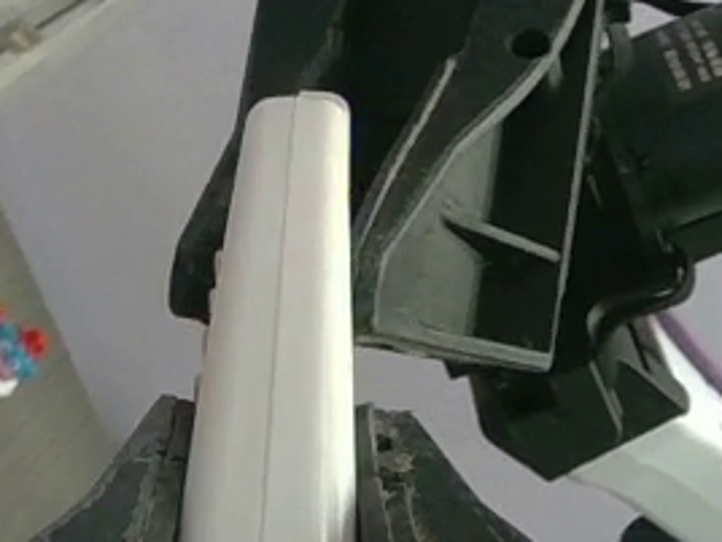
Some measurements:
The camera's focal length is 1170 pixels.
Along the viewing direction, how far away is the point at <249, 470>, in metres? Maybe 0.108 metres.
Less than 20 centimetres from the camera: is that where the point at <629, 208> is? No
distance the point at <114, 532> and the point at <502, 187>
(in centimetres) Around 16.9 centimetres.
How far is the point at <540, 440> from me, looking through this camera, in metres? Around 0.379 metres.
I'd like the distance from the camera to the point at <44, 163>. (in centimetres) Depth: 85.5 centimetres.
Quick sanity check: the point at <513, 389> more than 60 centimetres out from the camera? No
